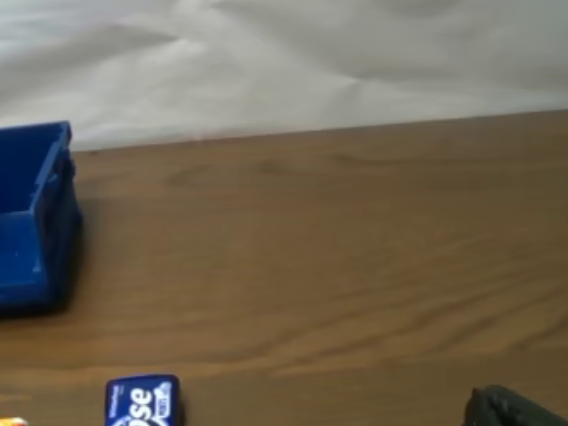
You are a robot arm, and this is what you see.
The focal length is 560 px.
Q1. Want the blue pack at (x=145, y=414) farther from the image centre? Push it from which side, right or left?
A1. right

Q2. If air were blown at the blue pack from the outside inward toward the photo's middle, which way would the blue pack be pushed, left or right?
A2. right

